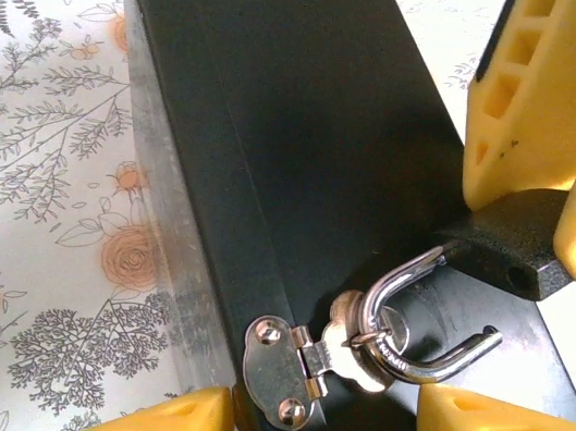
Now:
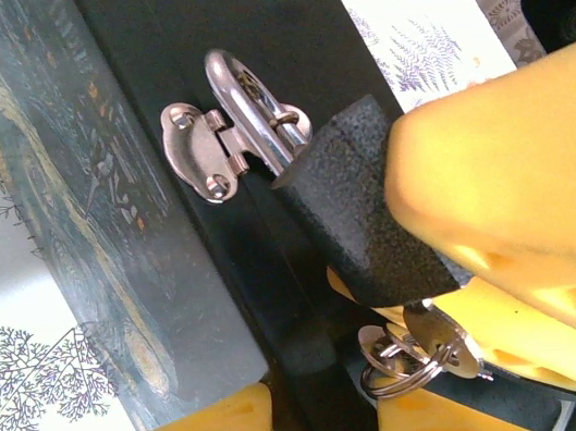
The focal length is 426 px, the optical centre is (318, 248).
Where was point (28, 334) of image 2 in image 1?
[72, 312]
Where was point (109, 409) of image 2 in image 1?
[158, 363]
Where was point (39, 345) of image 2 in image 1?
[84, 319]
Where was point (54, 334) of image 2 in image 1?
[96, 307]
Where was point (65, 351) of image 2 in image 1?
[107, 319]
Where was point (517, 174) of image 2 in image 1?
out of view
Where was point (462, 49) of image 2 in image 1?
out of view
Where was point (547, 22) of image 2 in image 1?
out of view
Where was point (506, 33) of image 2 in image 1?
out of view
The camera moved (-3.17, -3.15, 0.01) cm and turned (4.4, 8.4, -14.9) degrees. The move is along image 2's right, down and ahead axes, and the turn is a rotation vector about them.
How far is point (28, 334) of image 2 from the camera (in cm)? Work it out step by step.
Same point in image 1: (72, 312)
Lens distortion: small
With the camera's turn undone = (72, 312) rotated by (-4.4, -8.4, 14.9) degrees = (-36, 272)
Parallax in x = -36 - 28 = -64 px
Pixels from centre = -36 - 318 = -354 px
Depth = (focal length * move right - pixels from centre * move ahead) / parallax = (426 * (-3.17) - (-354) * 0.01) / (-64) = (-1350.42 - (-3.54)) / (-64) = -1346.88 / (-64) = 21.0 cm
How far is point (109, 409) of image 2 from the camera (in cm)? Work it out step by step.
Same point in image 1: (158, 363)
Lens distortion: small
With the camera's turn undone = (158, 363) rotated by (-4.4, -8.4, 14.9) degrees = (46, 350)
Parallax in x = 46 - 109 = -63 px
Pixels from centre = 46 - 318 = -272 px
Depth = (focal length * move right - pixels from centre * move ahead) / parallax = (426 * (-3.17) - (-272) * 0.01) / (-63) = (-1350.42 - (-2.72)) / (-63) = -1347.7 / (-63) = 21.4 cm
